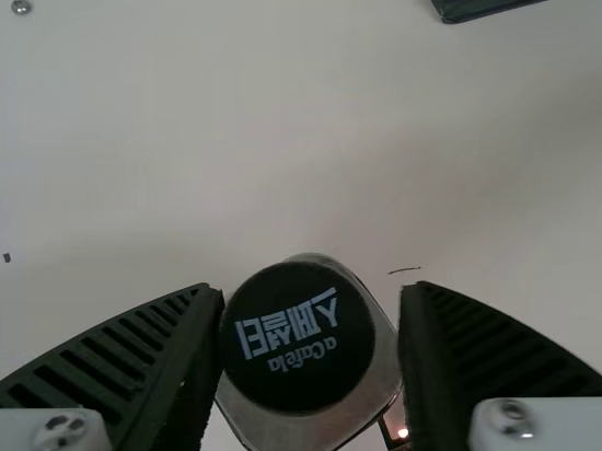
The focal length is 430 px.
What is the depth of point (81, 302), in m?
0.267
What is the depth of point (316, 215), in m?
0.295
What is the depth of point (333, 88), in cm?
32.7
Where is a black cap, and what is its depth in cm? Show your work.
Position in the image: (299, 333)
Endpoints: (222, 337), (374, 337)
Span in the image = 374 - 222 = 152 px
Physical span ≈ 3.8 cm
Distance = focal length * physical span / span in the image = 430 * 3.8 / 152 = 10.8 cm
